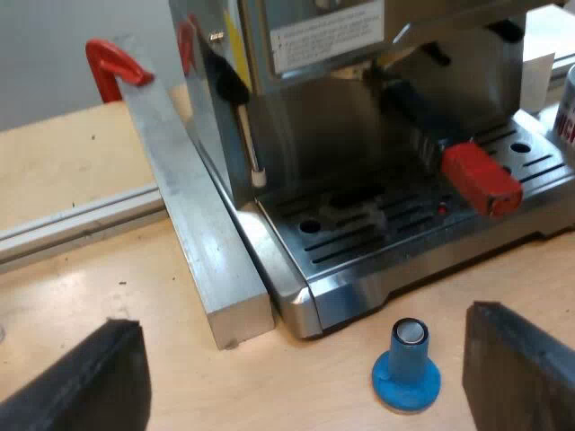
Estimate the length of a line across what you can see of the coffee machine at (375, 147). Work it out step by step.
Real span ≈ 33.3 cm
Edge pixels: (210, 173), (537, 123)
Apparent span = sqrt((537 - 210)^2 + (173 - 123)^2) = 331 px
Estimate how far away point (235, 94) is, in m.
0.421
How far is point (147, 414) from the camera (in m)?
0.118
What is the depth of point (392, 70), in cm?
36.7
